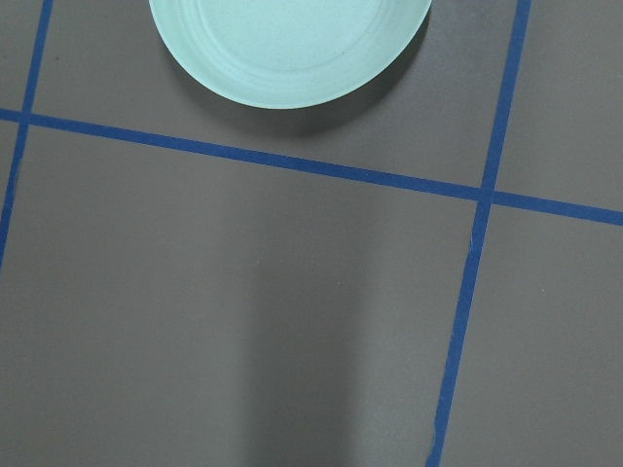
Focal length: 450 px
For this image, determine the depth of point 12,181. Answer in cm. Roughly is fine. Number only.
41
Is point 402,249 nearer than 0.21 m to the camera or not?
No.
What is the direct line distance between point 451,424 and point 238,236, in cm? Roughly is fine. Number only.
23
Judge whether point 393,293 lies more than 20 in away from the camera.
No.
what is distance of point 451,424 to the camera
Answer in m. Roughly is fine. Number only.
0.35
